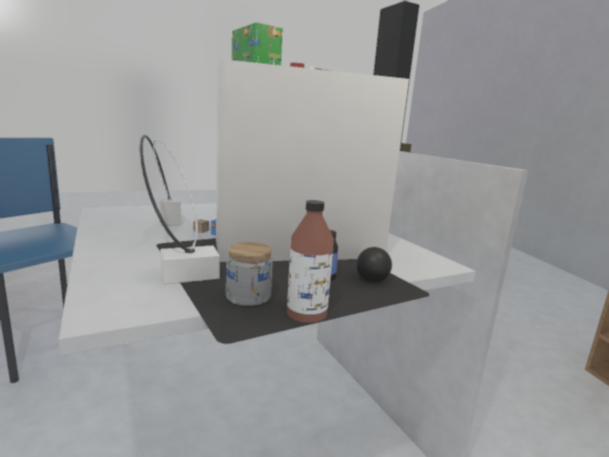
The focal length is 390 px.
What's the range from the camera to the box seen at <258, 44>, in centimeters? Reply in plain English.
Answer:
The camera's distance to the box seen at <258, 44> comes out to 78.8 cm.
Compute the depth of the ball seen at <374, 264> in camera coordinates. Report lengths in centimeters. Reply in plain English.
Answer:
In camera coordinates, the ball seen at <374, 264> has a depth of 77.6 cm.
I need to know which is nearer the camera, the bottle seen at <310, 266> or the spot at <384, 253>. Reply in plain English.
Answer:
Comparing how far the bottle seen at <310, 266> and the spot at <384, 253> are from the camera, the nearer is the bottle seen at <310, 266>.
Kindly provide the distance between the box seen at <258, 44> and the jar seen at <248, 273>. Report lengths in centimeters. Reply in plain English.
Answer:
The jar seen at <248, 273> lies at a distance from the box seen at <258, 44> of about 47.0 cm.
